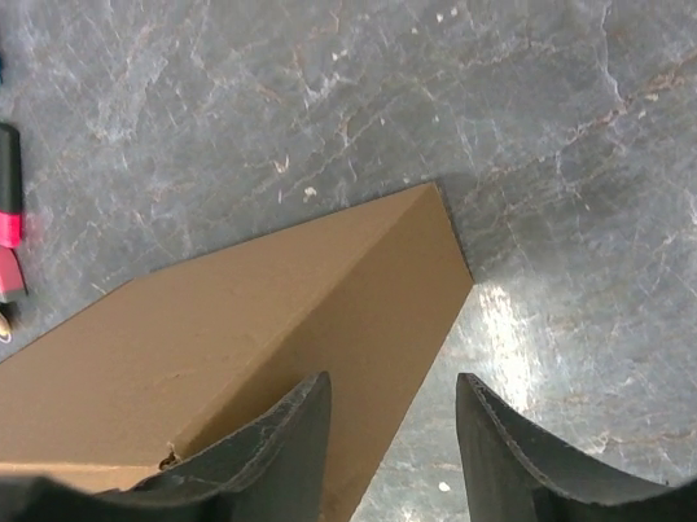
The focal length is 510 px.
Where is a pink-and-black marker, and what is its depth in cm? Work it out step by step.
Position in the image: (7, 178)
Endpoints: (6, 123), (6, 246)
Size in pixels = 246 - 123 = 123 px
Real size ≈ 10.7 cm
Depth = focal length * real size / size in pixels = 510 * 10.7 / 123 = 44.4 cm
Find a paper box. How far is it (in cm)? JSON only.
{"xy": [353, 294], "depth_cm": 18.4}
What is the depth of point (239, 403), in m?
0.133
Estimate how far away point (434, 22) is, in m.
0.238
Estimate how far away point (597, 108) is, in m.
0.219
